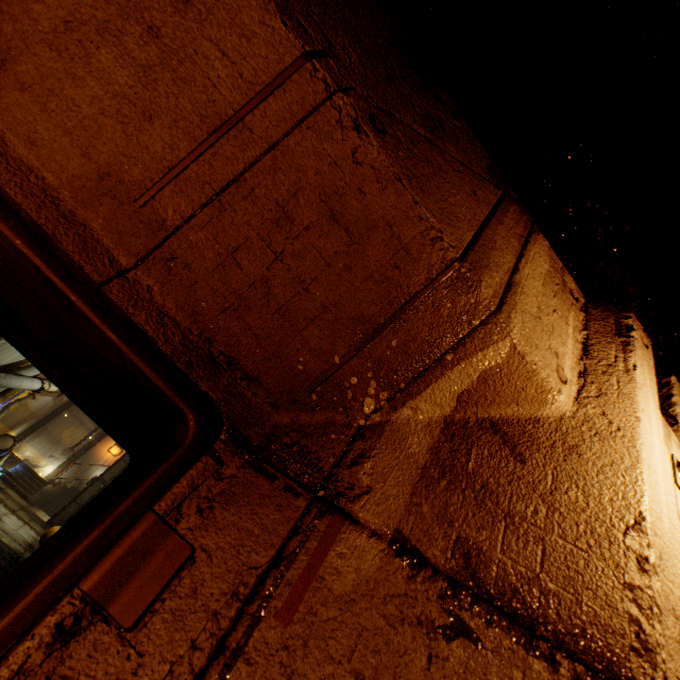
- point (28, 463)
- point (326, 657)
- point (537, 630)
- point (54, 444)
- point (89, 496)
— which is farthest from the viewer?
point (54, 444)

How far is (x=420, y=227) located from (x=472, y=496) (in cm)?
84

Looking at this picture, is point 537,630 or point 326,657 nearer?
point 326,657

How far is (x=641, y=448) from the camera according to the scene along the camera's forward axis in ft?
3.76

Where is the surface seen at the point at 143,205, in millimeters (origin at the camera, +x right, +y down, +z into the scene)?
(-586, -402, 1017)

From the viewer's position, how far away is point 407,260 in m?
1.11

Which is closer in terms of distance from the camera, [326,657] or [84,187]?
[326,657]

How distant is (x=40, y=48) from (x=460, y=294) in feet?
4.61

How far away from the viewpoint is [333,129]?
3.38ft

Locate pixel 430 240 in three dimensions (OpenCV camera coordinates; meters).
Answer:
(0.29, -0.32, 1.10)

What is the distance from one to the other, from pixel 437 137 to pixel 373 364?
0.95 m

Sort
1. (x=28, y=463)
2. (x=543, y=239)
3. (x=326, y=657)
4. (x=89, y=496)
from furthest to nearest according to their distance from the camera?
(x=28, y=463) > (x=89, y=496) > (x=543, y=239) > (x=326, y=657)

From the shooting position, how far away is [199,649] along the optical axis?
2.38ft

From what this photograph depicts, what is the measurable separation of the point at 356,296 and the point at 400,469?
556mm

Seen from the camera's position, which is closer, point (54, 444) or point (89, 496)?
point (89, 496)

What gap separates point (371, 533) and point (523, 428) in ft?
2.12

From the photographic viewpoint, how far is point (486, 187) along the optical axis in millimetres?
1473

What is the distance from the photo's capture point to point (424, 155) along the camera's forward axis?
4.02 feet

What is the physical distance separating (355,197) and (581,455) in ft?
3.65

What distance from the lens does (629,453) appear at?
1132 mm

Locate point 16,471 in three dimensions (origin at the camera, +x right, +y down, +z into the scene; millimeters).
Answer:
(-20131, 8165, 21156)

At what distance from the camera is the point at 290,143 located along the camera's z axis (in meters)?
1.03

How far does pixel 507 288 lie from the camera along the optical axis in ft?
4.14
